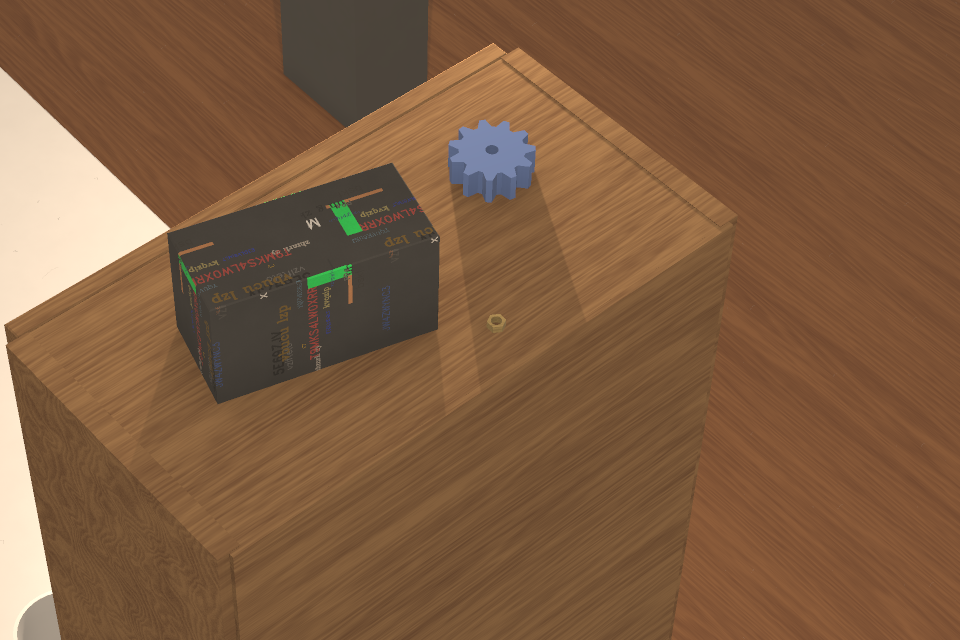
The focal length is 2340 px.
Operator: Distance from camera: which is greater, the surface at (206, 187) or the nut at (496, 319)?
Robot: the surface at (206, 187)
Operator: What distance separates the box at (305, 281) from the camera? A rough figure will do.
Robot: 125 cm
Operator: For the surface at (924, 541) and the gear at (491, 160), how much farther from the camera is the first? A rough figure will do.
Robot: 170 cm
Operator: Compute the depth of the surface at (179, 265) in camera coordinates. A rough figure will do.
Robot: 126 cm
Operator: Find the distance between the surface at (448, 151) and the camera. A rough figure will do.
Robot: 141 cm
Operator: what is distance of the surface at (540, 442) to the camera
A rough figure will do.
Robot: 138 cm
Operator: Depth reading at the surface at (518, 156)? A rough figure will do.
Robot: 140 cm
